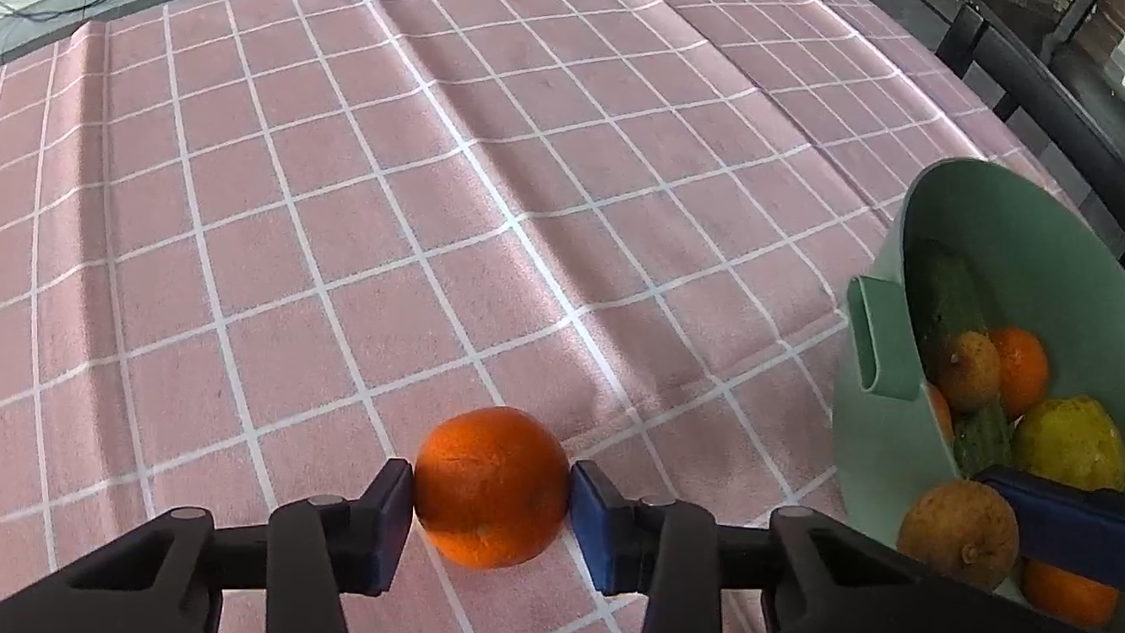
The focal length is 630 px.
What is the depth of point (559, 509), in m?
0.14
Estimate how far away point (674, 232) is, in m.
0.25
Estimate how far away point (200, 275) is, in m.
0.22
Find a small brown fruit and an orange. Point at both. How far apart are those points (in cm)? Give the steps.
Small brown fruit: at (970, 365), depth ≈ 15.9 cm
Orange: at (491, 472), depth ≈ 13.9 cm
Difference in the image plane ≈ 15.3 cm
Depth difference = 15.9 - 13.9 = 2.0 cm
Straight-line distance = √(difference in the image plane² + depth difference²) = √(15.3² + 2.0²) = 15.4 cm
